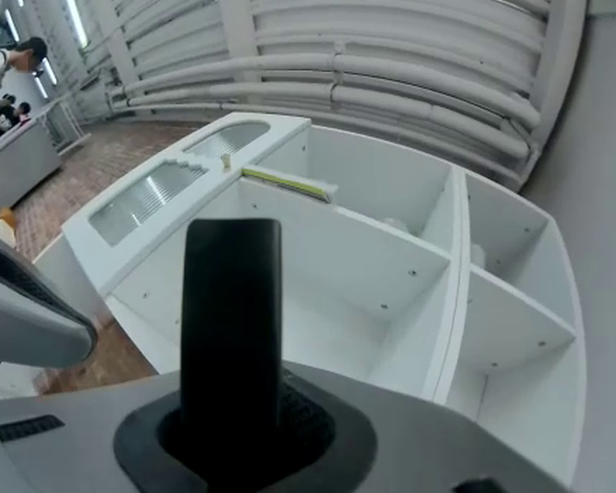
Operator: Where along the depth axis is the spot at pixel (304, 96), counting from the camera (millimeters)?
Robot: 1064
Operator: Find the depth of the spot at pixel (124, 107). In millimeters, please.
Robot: 1679
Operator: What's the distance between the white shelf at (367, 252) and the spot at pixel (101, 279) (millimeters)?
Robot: 414
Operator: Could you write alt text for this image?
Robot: Fisheye view from a gripper camera of an open white cabinet in front of a wall with white pipes.
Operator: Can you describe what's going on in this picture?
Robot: A wide-angle camera looks past a black gripper part at an open white cabinet with several compartments, most of them empty. One cabinet door with ribbed panes stands open, and a yellow-green and white item rests on a shelf edge. Behind it is a pale wall lined with pipes, with a brownish floor and other equipment off to the left.
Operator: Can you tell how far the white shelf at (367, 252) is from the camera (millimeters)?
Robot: 361
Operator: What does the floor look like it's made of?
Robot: It looks like reddish-brown brick or wood.
